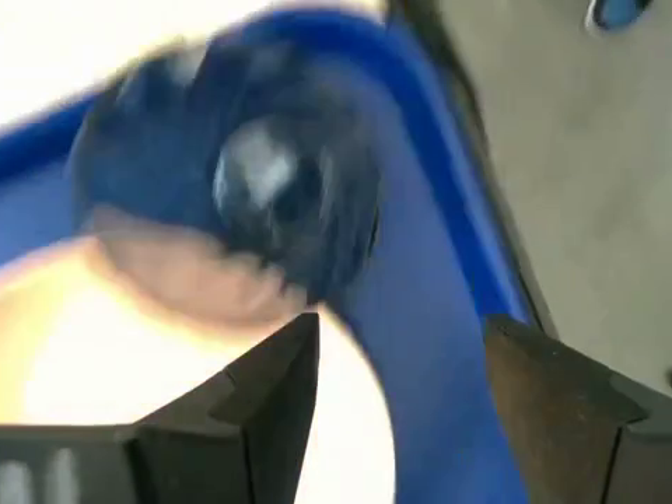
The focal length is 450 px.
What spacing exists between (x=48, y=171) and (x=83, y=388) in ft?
0.390

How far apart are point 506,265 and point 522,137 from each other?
0.851 meters

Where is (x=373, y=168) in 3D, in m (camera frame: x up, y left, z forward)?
(0.045, -0.021, 0.247)

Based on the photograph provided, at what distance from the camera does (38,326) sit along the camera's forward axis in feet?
0.799

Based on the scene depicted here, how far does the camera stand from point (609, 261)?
1.032 meters

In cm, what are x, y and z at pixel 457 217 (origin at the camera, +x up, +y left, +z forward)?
(1.9, -6.7, 24.8)

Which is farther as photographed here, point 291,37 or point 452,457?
point 452,457

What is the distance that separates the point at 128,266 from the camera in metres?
0.235

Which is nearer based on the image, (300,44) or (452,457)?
(300,44)

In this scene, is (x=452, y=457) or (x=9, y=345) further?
(x=452, y=457)

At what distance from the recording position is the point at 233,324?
0.813 ft

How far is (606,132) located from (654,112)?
0.122m

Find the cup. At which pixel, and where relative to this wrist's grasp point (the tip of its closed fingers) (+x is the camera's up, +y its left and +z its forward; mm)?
[230,184], offset (55, 71, 128)

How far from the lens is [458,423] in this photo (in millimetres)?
274

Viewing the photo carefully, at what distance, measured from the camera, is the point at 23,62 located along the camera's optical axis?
23.6cm

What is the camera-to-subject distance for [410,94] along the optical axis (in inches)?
9.24

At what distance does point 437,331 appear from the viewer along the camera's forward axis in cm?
26.5

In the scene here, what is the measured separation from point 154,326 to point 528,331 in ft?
0.706
